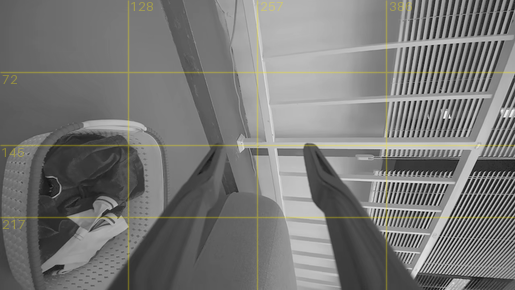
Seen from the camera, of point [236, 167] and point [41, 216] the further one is point [236, 167].
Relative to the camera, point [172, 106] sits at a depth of 648 mm.
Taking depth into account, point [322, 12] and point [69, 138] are 954 mm apart.
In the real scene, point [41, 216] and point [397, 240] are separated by 1495 mm, point to point.
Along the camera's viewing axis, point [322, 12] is 830 mm out.
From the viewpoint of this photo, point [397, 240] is 1109 mm away.
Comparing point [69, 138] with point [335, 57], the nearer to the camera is point [69, 138].
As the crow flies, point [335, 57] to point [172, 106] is 747 mm.
